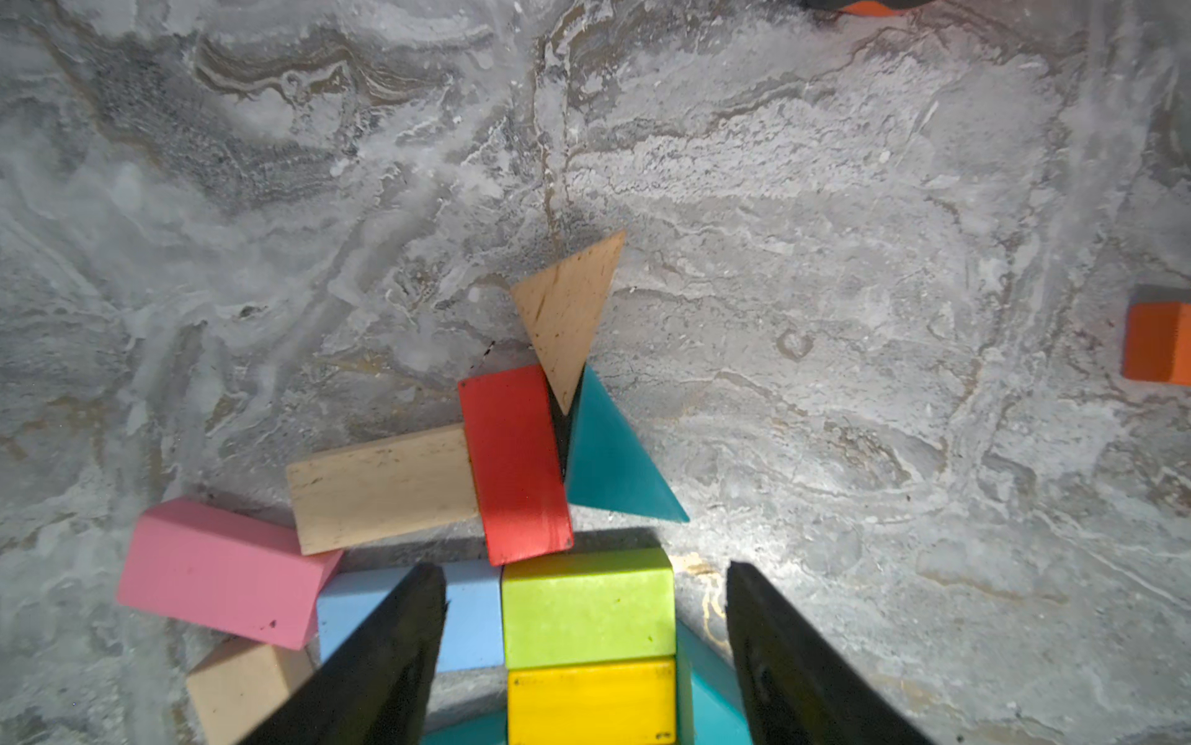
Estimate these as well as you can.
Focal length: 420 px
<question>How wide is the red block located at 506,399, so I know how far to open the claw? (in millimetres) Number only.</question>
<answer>29</answer>
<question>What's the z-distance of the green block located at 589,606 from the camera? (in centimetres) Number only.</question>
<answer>14.5</answer>
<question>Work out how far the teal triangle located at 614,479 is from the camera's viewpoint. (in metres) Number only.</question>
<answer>0.134</answer>
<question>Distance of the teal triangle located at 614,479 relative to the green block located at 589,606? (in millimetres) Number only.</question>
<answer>47</answer>
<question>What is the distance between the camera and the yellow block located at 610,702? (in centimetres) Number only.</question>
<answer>14.8</answer>
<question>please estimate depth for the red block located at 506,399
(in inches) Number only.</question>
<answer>5.6</answer>
